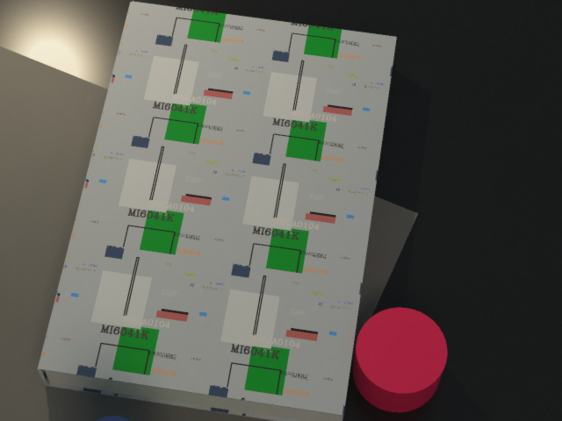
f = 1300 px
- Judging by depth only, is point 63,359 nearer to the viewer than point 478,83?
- yes
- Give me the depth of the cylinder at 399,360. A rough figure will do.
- around 709mm
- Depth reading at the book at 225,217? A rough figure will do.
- around 751mm
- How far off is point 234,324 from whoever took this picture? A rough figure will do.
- around 722mm
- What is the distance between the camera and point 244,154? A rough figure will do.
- around 769mm
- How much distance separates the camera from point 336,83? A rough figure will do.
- around 792mm
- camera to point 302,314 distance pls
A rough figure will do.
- around 725mm
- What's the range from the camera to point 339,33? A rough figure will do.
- around 808mm
